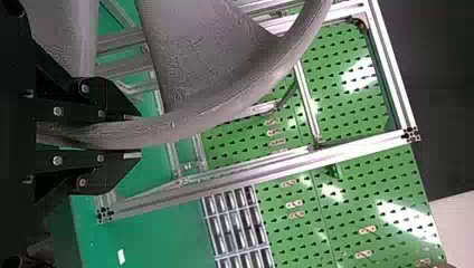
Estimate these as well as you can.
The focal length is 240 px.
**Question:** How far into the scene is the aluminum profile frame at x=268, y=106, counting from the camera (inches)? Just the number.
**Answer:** 44.3

